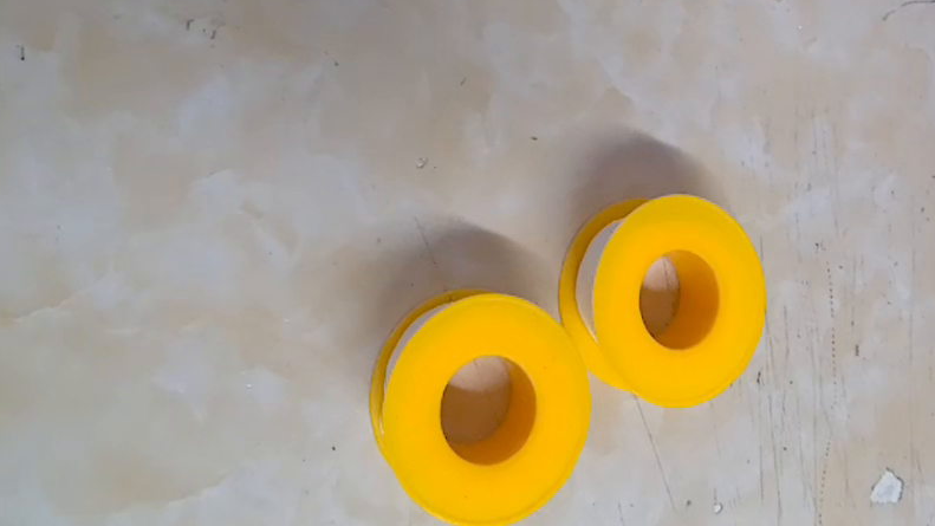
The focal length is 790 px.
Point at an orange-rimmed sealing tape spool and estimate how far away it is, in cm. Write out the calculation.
Position in the image: (481, 482)
Opposite edges: (416, 308), (546, 502)
Size in the image = √((546 − 416)² + (502 − 308)²) = 234 px
Real size ≈ 5.9 cm
Depth = focal length × real size / size in the image = 790 × 5.9 / 234 = 19.9 cm
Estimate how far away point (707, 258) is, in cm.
23.1
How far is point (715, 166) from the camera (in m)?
0.26
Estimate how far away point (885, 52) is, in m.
0.28
